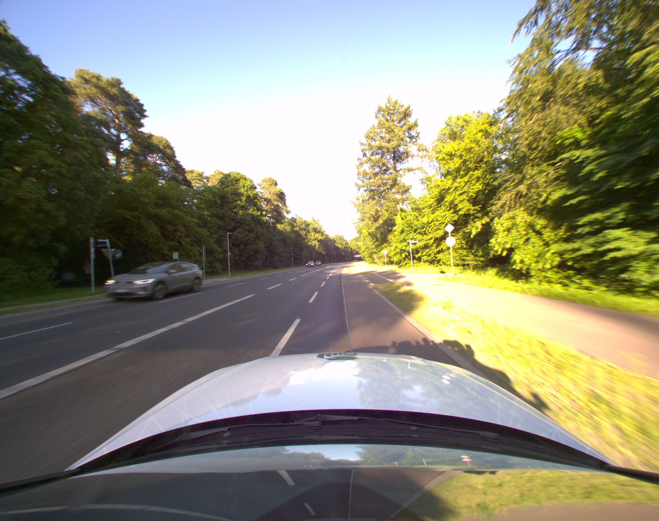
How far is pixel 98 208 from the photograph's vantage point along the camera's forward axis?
16.5 meters

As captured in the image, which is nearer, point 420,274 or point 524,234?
point 524,234

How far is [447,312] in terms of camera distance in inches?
259

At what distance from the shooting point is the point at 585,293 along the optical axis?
8059 millimetres

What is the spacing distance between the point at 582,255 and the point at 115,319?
15974 mm

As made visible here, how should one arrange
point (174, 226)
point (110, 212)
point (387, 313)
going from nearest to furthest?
point (387, 313) → point (110, 212) → point (174, 226)

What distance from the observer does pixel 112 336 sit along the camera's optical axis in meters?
5.23

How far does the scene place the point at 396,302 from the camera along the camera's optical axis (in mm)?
8860

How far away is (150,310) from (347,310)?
20.9 feet

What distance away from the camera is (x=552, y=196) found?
9.01 m

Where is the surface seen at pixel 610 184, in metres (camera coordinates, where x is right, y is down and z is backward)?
(8.55, -2.28, -7.62)

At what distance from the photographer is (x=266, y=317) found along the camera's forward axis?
21.9 ft

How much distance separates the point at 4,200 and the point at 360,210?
35.0 m

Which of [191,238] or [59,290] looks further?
[191,238]

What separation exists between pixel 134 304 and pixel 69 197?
10.4 meters

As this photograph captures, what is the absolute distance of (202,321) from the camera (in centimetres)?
645

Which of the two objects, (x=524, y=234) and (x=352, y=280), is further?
(x=352, y=280)

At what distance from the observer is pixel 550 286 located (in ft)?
30.9

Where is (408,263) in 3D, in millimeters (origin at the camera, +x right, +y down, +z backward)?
(9966, 564, -33060)

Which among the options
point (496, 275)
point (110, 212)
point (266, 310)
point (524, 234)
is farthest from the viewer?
point (110, 212)

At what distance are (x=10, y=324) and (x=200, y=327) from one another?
5.27m

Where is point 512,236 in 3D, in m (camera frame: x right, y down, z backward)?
(8.18, -1.00, -11.29)

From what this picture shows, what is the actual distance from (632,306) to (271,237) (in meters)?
49.8
